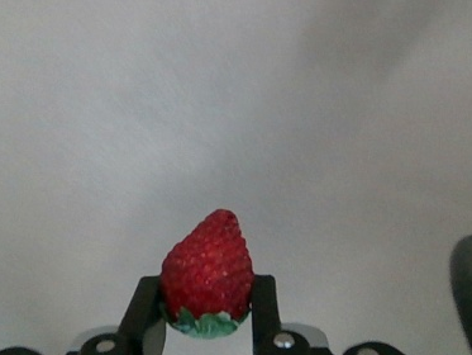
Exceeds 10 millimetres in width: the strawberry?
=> yep
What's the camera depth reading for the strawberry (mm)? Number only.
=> 139
